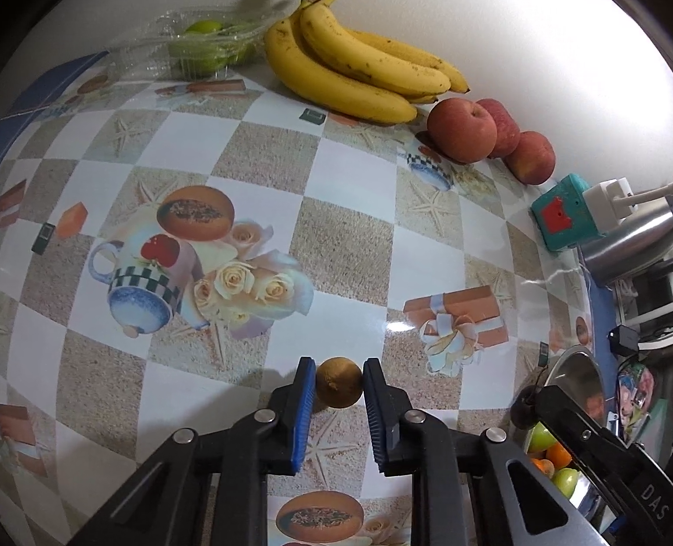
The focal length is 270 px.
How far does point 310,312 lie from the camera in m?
0.149

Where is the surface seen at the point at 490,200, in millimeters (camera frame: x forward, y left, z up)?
(242, -160, 79)

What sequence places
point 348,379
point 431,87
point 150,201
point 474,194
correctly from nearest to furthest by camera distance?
point 348,379 → point 150,201 → point 431,87 → point 474,194

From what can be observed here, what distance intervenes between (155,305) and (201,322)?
0.099 ft

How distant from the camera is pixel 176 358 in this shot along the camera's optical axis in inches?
4.69

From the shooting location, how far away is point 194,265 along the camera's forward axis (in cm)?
13.8

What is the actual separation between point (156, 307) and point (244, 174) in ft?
0.334

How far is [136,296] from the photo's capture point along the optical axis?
122mm

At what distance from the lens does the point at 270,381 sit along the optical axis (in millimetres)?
130

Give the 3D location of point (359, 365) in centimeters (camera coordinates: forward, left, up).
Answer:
(14.7, -1.3, -5.2)

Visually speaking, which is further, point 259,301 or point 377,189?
point 377,189

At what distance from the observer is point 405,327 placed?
16.3 cm

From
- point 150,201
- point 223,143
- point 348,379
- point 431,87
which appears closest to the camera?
point 348,379

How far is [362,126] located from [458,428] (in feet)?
0.853

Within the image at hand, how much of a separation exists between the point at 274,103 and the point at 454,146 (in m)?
0.171

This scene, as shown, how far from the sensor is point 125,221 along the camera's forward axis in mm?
132

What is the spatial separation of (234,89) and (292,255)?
0.185 meters

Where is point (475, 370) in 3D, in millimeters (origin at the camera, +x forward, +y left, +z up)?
(169, -102, -70)

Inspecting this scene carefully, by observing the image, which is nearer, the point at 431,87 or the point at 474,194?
the point at 431,87

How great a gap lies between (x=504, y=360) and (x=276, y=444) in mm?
194

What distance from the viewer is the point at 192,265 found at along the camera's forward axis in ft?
0.452

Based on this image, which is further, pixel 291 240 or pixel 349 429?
pixel 291 240

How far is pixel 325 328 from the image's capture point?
148 millimetres
